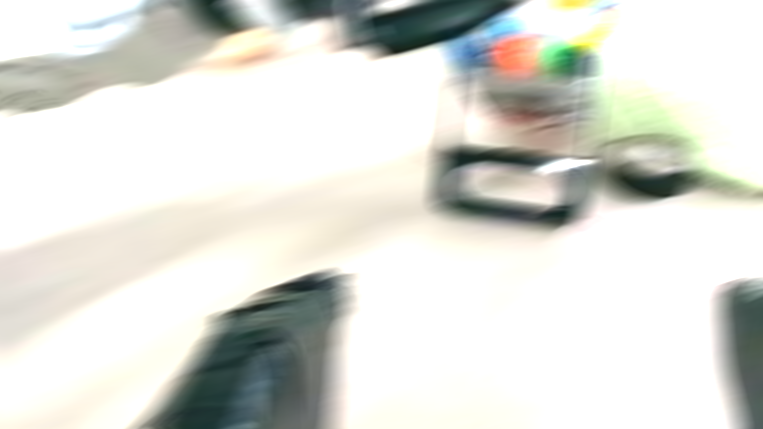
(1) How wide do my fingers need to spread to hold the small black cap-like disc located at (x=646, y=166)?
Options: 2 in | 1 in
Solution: 2 in
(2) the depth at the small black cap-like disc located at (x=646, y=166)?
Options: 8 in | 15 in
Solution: 15 in
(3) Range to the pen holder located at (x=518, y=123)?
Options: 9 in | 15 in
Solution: 15 in
